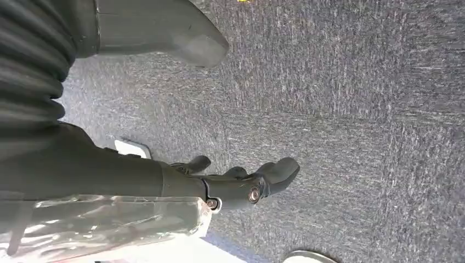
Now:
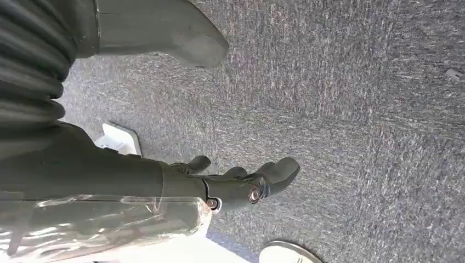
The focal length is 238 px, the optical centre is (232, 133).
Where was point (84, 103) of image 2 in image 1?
[96, 122]
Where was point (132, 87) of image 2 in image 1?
[142, 102]
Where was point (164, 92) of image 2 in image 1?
[174, 105]
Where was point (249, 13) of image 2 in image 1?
[255, 19]
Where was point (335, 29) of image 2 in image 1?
[345, 25]
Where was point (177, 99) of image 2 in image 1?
[187, 110]
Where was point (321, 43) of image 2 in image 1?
[332, 41]
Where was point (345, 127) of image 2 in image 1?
[363, 126]
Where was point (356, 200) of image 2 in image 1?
[381, 203]
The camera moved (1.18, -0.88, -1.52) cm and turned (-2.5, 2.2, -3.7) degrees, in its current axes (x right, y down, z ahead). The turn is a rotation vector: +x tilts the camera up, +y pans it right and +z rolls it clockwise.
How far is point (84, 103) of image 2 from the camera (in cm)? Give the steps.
Match in image 1: (96, 122)
Lens distortion: small
With the camera's turn undone = (96, 122) rotated by (2.5, -2.2, 3.7) degrees = (84, 102)
Disparity in y = 102 - 103 = -1 px, too small to triangulate
Estimated depth ≈ 142.9 cm
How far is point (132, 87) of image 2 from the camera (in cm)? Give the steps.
Match in image 1: (142, 102)
Lens distortion: small
With the camera's turn undone = (142, 102) rotated by (2.5, -2.2, 3.7) degrees = (133, 85)
Disparity in y = 85 - 87 = -2 px, too small to triangulate
Estimated depth ≈ 108.6 cm
